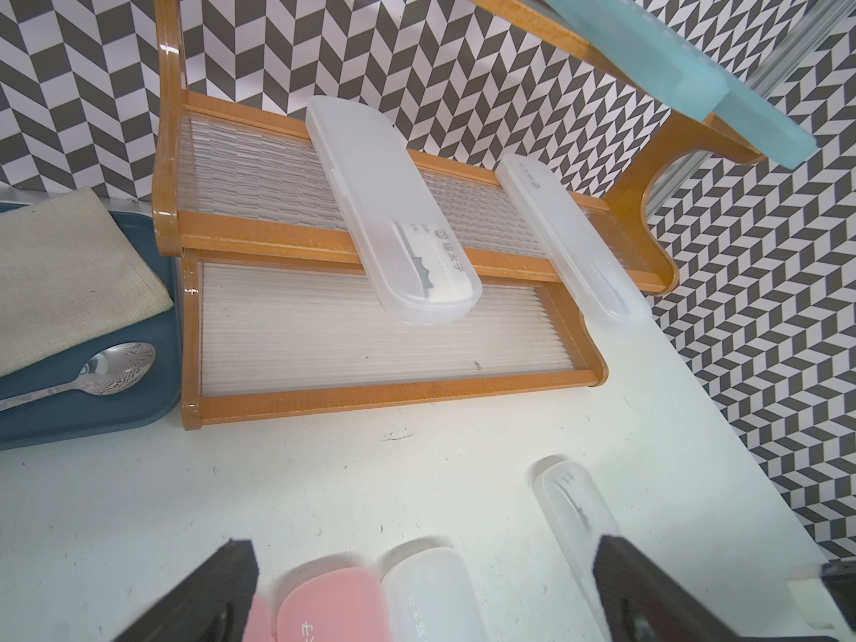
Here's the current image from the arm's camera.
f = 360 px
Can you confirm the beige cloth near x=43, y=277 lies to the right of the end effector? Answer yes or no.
no

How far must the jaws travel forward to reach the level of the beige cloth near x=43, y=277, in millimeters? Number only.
224

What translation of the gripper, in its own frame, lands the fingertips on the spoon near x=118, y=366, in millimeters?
224 left, 55 down, 179 forward

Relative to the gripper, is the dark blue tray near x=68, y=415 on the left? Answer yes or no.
yes

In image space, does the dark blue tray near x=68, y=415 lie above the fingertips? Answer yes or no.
yes

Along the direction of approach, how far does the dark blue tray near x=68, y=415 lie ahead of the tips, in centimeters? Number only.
15.1

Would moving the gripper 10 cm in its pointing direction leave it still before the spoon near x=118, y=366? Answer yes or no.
yes

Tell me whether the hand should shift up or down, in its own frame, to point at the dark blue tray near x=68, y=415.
down

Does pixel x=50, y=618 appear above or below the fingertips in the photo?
below

